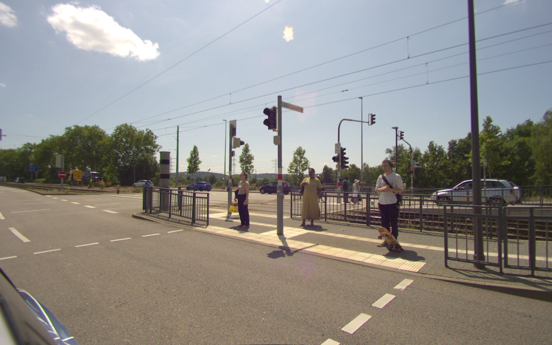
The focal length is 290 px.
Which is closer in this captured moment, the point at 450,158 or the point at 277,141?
the point at 277,141

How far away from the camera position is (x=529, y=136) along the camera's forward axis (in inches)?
2152

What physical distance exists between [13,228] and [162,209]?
486cm

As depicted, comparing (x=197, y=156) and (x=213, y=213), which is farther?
(x=197, y=156)

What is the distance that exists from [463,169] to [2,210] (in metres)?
62.0

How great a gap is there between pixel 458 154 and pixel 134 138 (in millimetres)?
69087

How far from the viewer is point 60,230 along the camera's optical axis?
780cm

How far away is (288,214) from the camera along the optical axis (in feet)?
37.0

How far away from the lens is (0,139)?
91.0 feet

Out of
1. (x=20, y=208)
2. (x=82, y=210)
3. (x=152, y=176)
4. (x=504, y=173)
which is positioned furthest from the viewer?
(x=152, y=176)

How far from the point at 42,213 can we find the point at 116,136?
62280mm

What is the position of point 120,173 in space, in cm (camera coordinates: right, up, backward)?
(-3586, -45, -6822)

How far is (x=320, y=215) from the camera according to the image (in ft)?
27.9

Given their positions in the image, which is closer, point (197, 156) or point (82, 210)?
point (82, 210)

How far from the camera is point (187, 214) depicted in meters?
10.4

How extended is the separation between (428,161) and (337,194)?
194ft

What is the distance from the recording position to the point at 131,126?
69.2 meters

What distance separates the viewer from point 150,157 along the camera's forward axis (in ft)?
215

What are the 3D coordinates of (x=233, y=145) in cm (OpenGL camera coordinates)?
(-153, 102, -1150)

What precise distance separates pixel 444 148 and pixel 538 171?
14.7 meters

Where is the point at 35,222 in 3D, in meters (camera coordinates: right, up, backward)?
(-7.59, -1.60, -9.22)

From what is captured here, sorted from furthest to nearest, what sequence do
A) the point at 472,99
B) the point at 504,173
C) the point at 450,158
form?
the point at 450,158, the point at 504,173, the point at 472,99

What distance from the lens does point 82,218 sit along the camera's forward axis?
10.1 m
